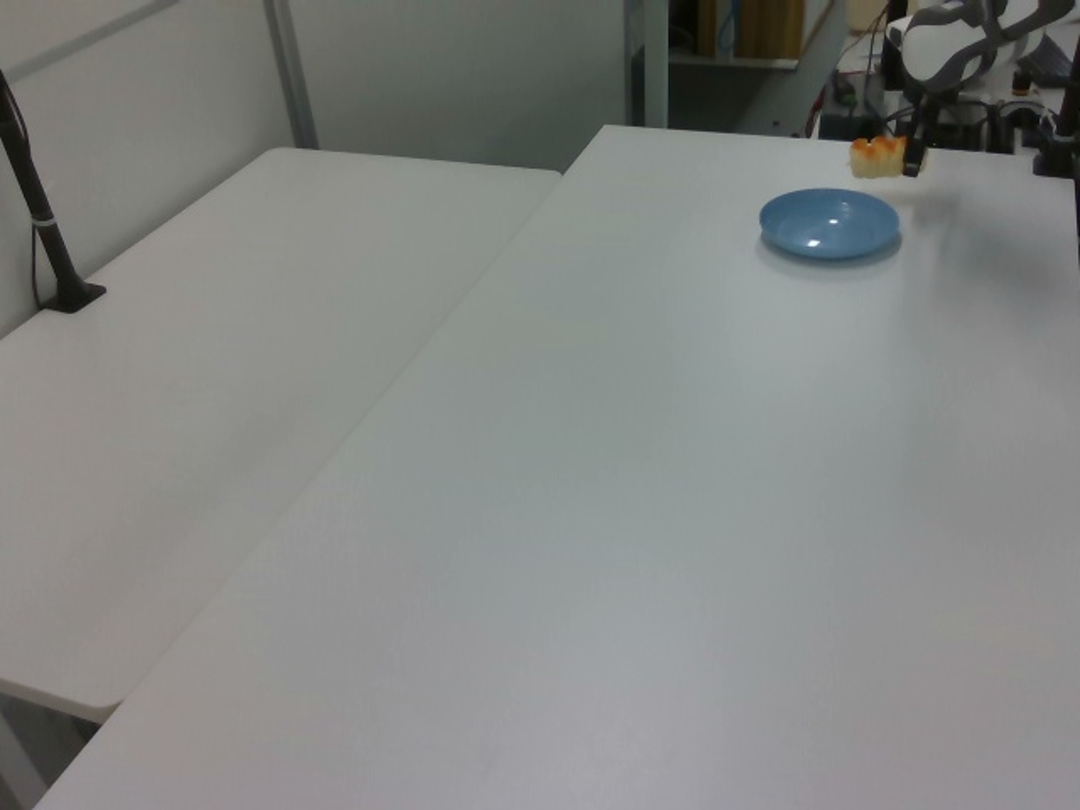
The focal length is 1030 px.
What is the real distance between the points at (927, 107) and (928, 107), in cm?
0.2
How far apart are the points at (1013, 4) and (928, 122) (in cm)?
33.1
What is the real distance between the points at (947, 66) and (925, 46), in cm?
3.7
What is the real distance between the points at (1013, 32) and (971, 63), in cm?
8.8
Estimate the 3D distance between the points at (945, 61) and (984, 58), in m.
0.056
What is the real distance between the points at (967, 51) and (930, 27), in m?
0.059
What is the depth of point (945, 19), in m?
1.223
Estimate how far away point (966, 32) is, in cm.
120.2
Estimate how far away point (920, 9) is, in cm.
135.6
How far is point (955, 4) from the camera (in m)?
1.259
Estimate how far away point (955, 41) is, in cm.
121.9
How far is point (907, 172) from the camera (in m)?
1.545
